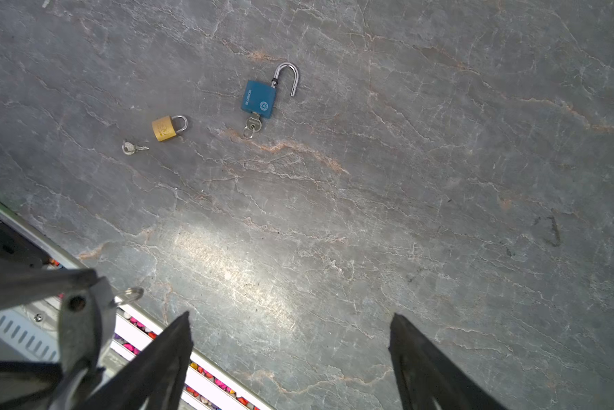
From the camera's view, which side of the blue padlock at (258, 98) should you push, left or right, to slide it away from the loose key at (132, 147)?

Left.

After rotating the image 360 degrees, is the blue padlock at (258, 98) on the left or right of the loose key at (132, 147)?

Right.

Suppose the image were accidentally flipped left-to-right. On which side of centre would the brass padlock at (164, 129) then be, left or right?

Right.

